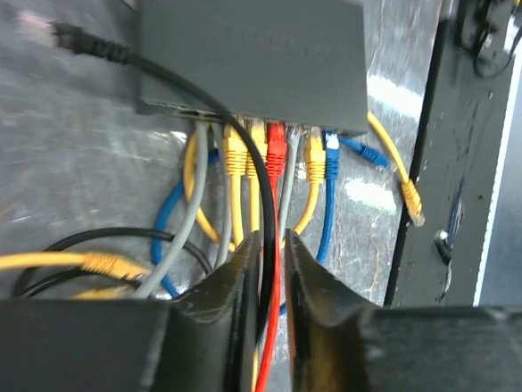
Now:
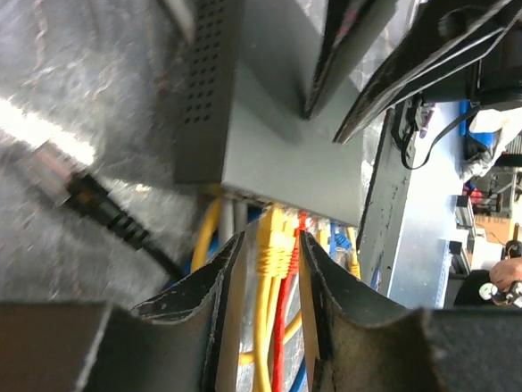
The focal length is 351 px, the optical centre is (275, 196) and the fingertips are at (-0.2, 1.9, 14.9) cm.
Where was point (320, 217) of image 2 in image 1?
[302, 125]
